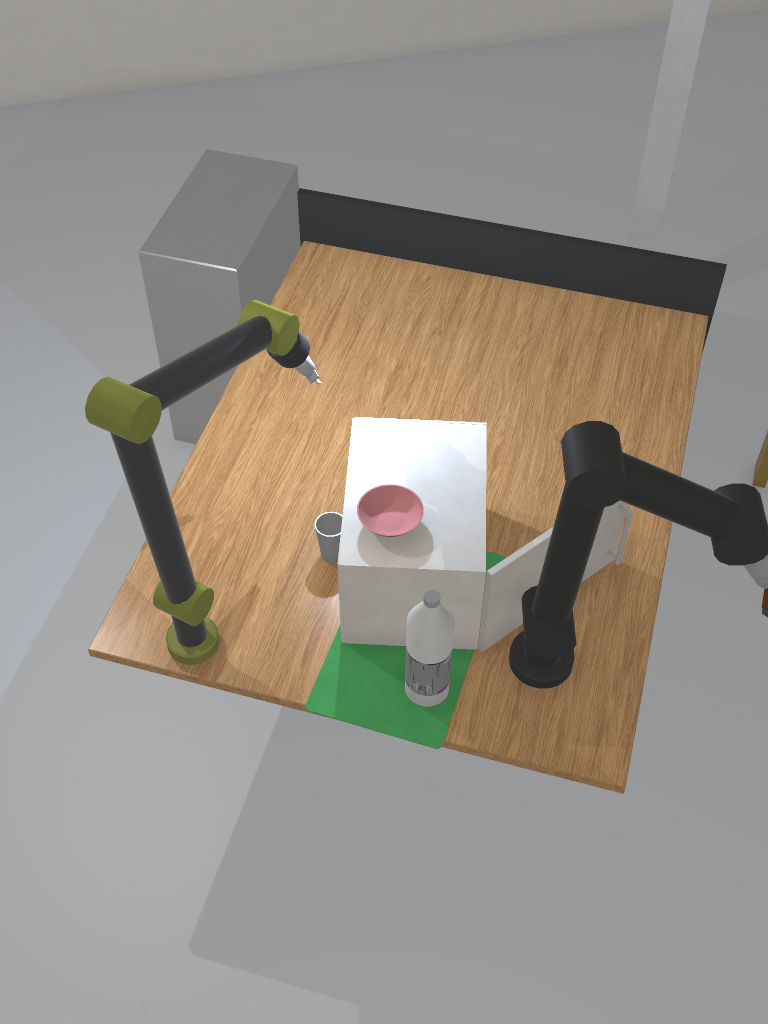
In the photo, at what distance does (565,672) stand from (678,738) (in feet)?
2.642

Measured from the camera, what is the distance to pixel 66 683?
3.131 m

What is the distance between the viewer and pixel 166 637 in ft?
7.957

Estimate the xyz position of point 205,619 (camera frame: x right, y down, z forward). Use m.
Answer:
(-0.364, 0.219, 2.450)

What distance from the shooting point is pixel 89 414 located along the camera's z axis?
1.861m

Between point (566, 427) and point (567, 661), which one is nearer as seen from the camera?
point (567, 661)

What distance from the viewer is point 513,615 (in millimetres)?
2421

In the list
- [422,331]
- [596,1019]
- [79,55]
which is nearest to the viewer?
[596,1019]

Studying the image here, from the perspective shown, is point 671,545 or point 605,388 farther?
point 671,545

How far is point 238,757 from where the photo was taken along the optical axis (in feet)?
9.832

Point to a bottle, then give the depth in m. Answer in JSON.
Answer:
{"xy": [428, 651], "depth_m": 2.207}

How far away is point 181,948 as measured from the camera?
2.695 metres

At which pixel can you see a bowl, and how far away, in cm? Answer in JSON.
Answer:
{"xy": [390, 510], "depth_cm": 232.8}

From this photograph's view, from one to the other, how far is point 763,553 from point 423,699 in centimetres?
70.3

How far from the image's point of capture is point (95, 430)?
3.706m

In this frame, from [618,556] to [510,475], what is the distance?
14.26 inches

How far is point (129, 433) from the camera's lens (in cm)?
183.9

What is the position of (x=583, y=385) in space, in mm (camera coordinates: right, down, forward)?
(487, -309, 2933)

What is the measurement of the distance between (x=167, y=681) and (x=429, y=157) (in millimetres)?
2458
